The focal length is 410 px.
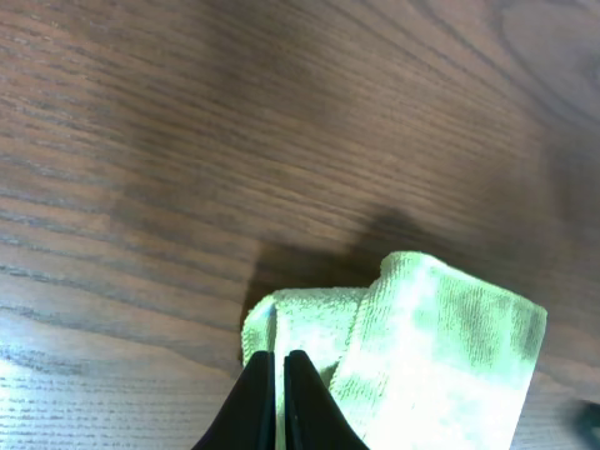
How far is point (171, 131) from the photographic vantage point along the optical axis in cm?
17.9

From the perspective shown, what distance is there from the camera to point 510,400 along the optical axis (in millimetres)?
228

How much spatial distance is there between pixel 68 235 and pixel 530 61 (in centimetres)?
30.6

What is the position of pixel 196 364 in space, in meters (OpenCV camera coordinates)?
(-0.049, 0.066, 0.190)

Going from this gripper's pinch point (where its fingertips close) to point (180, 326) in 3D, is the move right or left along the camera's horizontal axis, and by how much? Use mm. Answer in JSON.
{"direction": "left", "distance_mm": 48}

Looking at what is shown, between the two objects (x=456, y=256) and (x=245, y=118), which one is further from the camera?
(x=456, y=256)

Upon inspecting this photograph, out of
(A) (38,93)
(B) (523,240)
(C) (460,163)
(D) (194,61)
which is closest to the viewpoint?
(A) (38,93)

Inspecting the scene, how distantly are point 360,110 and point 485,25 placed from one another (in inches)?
4.49

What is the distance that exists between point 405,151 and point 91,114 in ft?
0.548

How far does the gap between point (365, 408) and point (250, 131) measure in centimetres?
13.7

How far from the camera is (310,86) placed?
0.689ft

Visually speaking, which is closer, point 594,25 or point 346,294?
point 346,294

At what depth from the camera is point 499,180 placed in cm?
27.8

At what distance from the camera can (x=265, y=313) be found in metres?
0.187

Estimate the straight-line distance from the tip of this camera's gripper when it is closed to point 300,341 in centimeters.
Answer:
8.2

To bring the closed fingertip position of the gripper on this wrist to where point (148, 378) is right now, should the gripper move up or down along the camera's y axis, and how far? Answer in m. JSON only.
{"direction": "down", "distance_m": 0.036}

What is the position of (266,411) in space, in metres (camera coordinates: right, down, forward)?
(-0.006, 0.031, 0.066)

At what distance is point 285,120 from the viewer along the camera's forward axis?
205 millimetres

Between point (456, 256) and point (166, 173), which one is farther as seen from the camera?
point (456, 256)

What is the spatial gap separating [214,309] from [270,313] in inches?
1.18

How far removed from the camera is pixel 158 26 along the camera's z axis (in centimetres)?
17.3

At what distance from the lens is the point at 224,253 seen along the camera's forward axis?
194 millimetres

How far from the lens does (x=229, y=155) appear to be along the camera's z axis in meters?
0.192

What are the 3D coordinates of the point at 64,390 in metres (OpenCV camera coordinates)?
(-0.100, 0.070, 0.164)

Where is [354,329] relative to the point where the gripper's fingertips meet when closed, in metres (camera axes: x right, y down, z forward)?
(0.031, 0.012, 0.084)

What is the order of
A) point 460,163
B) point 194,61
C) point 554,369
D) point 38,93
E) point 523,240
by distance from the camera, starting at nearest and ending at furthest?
point 38,93 → point 194,61 → point 460,163 → point 523,240 → point 554,369

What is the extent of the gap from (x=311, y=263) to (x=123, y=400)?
4.36 inches
